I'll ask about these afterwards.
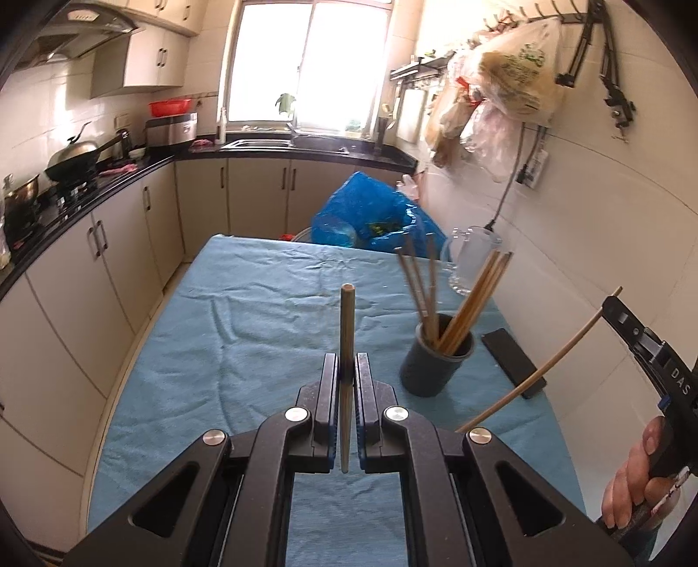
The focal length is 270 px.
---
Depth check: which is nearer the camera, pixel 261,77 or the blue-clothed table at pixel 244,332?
the blue-clothed table at pixel 244,332
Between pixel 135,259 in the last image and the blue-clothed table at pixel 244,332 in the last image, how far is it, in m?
1.094 metres
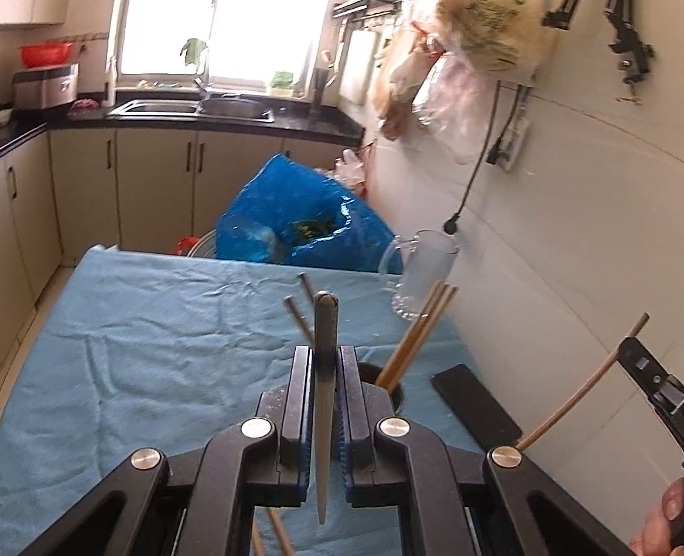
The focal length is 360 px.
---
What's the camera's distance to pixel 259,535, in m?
0.289 metres
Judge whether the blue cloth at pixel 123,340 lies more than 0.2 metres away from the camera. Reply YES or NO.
YES
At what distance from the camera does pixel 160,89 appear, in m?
1.581 metres
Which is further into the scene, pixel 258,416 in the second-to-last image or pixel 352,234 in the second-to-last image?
pixel 352,234 in the second-to-last image
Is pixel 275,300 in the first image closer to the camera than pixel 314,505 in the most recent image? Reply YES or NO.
NO
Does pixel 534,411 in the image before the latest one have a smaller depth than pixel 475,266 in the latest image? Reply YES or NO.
YES
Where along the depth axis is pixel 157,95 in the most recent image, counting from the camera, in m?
1.582 metres
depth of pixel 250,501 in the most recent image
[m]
0.067 metres
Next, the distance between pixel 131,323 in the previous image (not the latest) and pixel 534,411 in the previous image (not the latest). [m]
1.547 metres
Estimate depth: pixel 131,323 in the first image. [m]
1.015 metres
